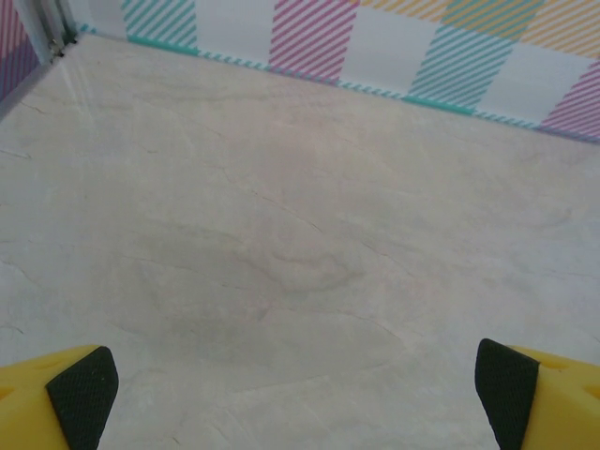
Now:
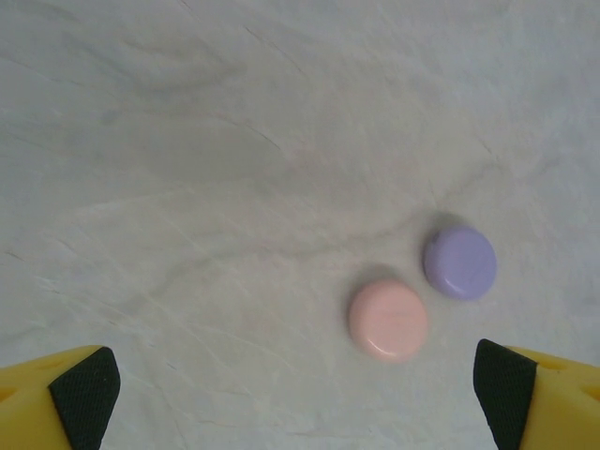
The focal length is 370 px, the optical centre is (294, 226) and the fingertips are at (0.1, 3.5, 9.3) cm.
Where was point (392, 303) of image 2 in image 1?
out of view
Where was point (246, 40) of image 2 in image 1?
[364, 252]
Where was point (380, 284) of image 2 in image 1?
out of view
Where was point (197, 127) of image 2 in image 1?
[330, 321]
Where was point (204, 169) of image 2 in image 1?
[338, 359]
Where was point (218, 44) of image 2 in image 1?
[343, 256]
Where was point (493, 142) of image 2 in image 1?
out of view
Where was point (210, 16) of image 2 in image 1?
[335, 236]
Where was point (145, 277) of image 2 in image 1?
out of view
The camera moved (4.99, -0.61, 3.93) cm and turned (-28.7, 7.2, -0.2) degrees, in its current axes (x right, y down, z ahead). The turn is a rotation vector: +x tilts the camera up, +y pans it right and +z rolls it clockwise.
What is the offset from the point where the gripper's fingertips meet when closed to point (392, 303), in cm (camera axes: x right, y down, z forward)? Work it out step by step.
Match in image 1: out of view, so can't triangulate
Depth ≈ 21.8 cm
Right of the camera = (x − centre x) × depth ÷ focal length = (392 − 294) × 21.8 ÷ 370 = 5.8 cm
Down from the camera = (y − centre y) × depth ÷ focal length = (303 − 226) × 21.8 ÷ 370 = 4.5 cm
From the fingertips = (right, down, depth) − fingertips = (5.8, 4.5, 21.8) − (0.1, 3.5, 9.3) = (5.7, 1.0, 12.5) cm
Between the fingers? no
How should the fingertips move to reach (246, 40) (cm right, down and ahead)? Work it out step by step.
Match in image 1: (364, 252)
Lens distortion: small
Without the rotation = (364, 252) rotated by (28.7, -7.2, 0.2) degrees = (320, 57)
Parallax in x = 320 − 246 = 74 px
Pixels from centre = 320 − 294 = 26 px
Depth = (focal length × move right − pixels from centre × move ahead) ÷ parallax = (370 × 4.99 − 26 × 3.93) ÷ 74 = (1846.3 − 102.18) ÷ 74 = 1744.12 ÷ 74 = 23.6 cm
Right of the camera = (x − centre x) × depth ÷ focal length = (246 − 294) × 23.6 ÷ 370 = -3.1 cm
Down from the camera = (y − centre y) × depth ÷ focal length = (40 − 226) × 23.6 ÷ 370 = -11.9 cm
From the fingertips = (right, down, depth) − fingertips = (-3.1, -11.9, 23.6) − (0.1, 3.5, 9.3) = (-3.2, -15.4, 14.3) cm
Between the fingers? no
